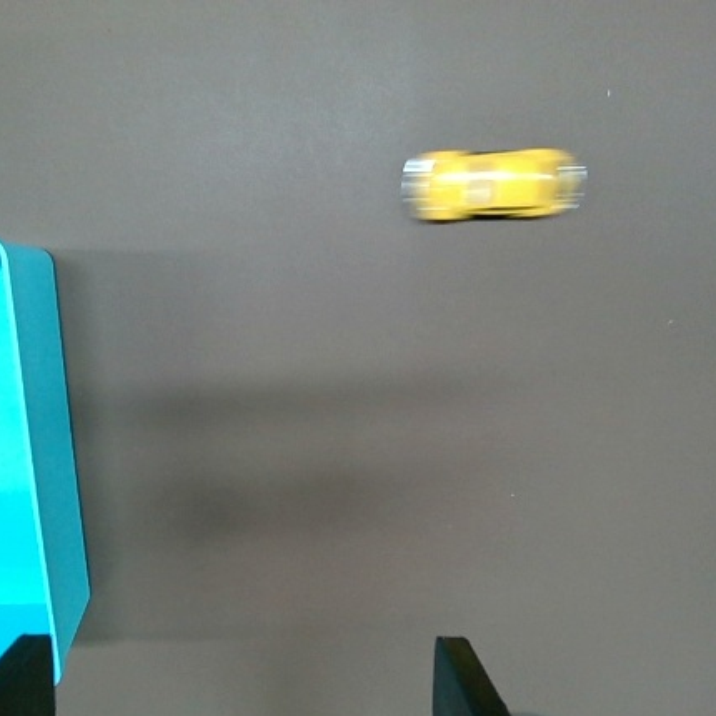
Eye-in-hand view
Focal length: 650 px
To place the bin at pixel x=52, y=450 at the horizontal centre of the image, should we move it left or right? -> right
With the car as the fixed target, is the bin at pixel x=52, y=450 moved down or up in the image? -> up
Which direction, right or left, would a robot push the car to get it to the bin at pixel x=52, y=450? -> left
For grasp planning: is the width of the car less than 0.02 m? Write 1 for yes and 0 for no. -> 0
